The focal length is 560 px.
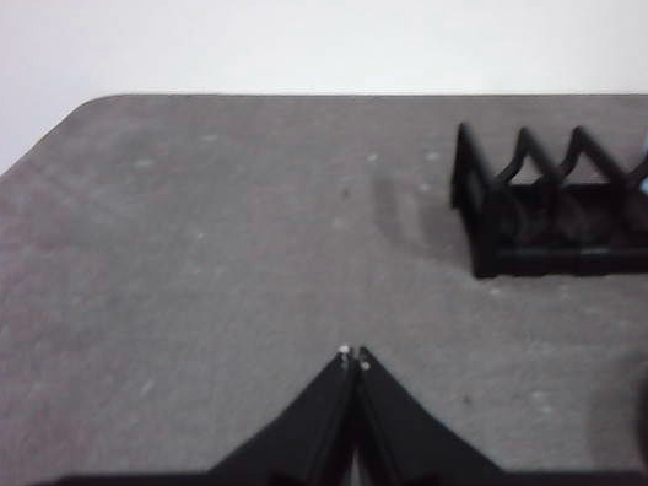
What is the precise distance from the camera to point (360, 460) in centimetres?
11.3

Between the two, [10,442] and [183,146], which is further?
[183,146]

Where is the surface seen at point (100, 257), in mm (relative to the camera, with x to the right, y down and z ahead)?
(-176, 11, 450)

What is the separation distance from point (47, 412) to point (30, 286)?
0.434 ft

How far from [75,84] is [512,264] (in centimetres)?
63.8

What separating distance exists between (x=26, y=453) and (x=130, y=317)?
11.0 centimetres

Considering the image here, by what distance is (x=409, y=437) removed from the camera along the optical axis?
0.087 m

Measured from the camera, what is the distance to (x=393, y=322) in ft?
1.232

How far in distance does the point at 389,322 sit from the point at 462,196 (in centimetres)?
16.1

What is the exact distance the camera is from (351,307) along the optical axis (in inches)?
15.37

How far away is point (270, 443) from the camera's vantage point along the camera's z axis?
8.7cm

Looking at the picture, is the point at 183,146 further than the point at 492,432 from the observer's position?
Yes

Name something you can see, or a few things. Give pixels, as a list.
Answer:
- rack (567, 210)

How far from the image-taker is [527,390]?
32.3 cm

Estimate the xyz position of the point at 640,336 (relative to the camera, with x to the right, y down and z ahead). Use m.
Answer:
(0.208, 0.062, 0.358)

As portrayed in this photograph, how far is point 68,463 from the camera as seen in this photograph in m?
0.293

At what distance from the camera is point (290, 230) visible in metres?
0.477

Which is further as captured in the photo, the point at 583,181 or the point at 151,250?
the point at 583,181
